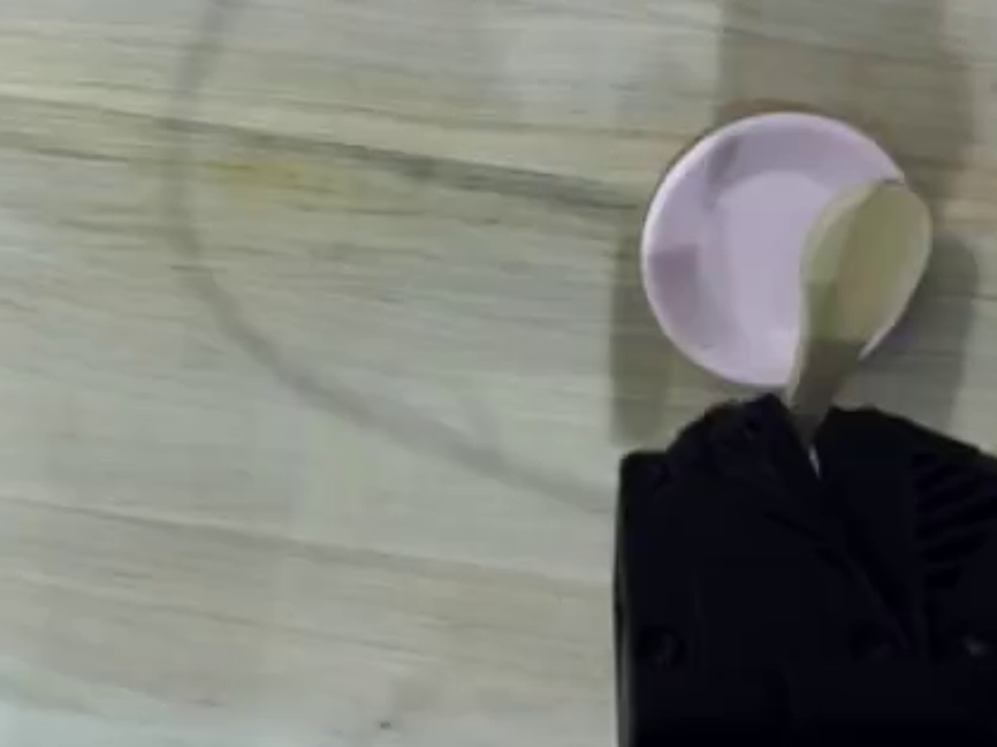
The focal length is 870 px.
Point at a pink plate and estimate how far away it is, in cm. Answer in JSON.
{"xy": [743, 196], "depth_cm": 24.7}
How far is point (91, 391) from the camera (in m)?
0.286
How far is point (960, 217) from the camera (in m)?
0.253
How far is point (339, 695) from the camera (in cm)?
32.4
